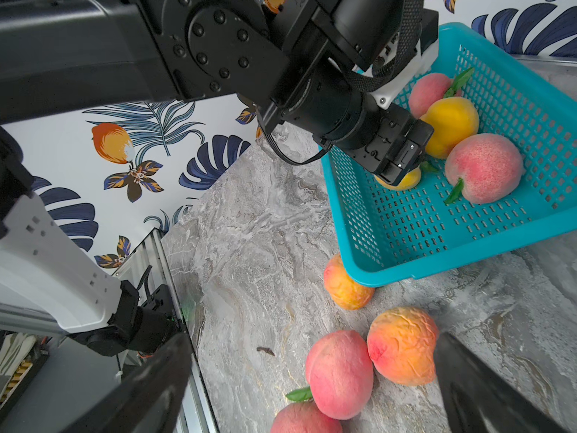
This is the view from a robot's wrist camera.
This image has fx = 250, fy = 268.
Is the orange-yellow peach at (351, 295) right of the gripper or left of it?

Right.

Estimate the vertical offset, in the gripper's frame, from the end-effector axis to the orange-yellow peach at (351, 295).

134 mm down.

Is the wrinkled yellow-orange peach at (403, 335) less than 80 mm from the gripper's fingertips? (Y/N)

N.

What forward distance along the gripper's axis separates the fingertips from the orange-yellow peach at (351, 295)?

160 mm.

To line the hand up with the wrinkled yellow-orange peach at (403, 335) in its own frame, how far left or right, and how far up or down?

84 mm right / 122 mm down.

